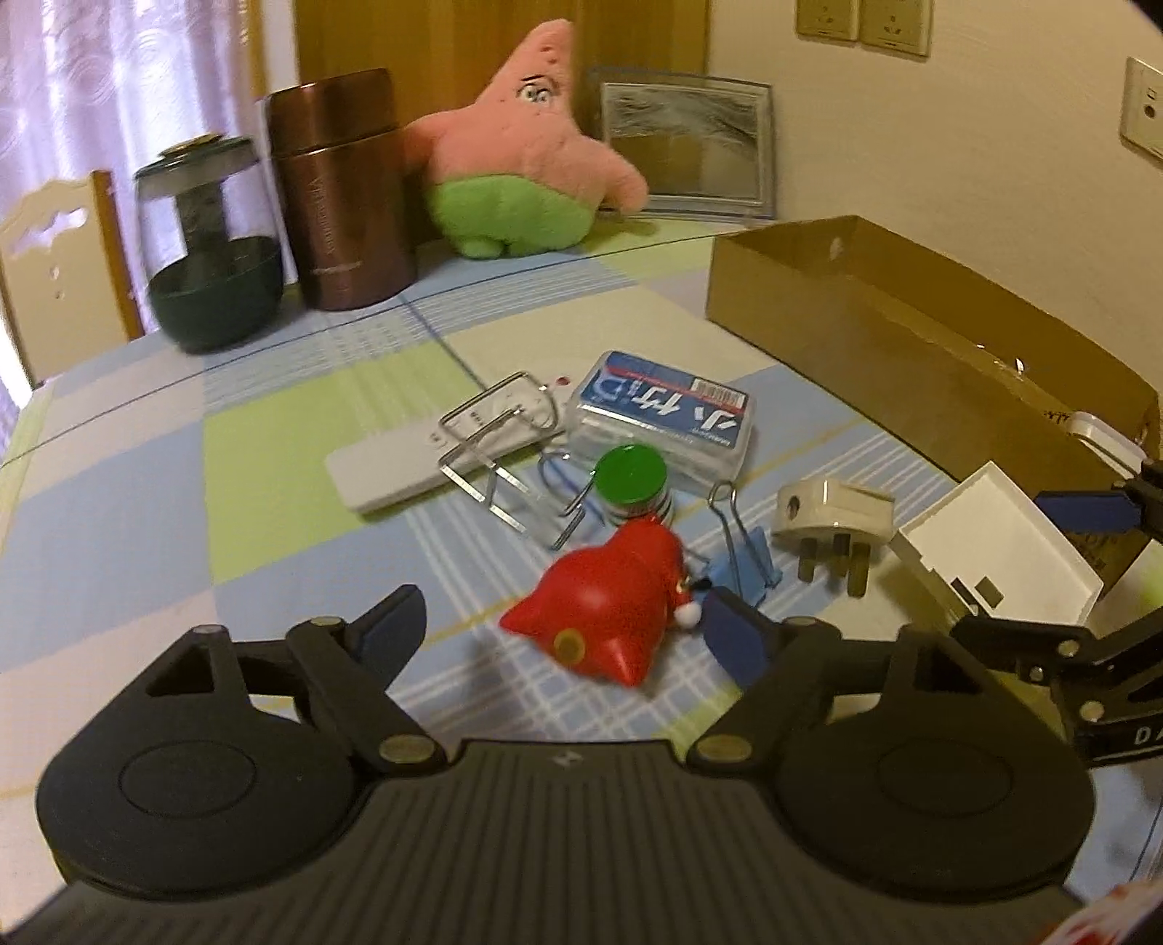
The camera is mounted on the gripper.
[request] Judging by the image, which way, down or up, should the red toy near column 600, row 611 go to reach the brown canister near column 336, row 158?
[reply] Up.
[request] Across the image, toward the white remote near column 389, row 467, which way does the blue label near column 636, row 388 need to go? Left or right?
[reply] Left.
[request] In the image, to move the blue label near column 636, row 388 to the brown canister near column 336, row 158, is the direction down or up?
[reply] Up.
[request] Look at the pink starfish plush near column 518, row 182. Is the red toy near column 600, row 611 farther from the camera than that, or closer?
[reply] Closer.
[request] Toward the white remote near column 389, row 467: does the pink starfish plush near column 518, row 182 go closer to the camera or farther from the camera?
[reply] Closer.
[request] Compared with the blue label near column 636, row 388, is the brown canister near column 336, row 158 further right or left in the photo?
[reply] Left.
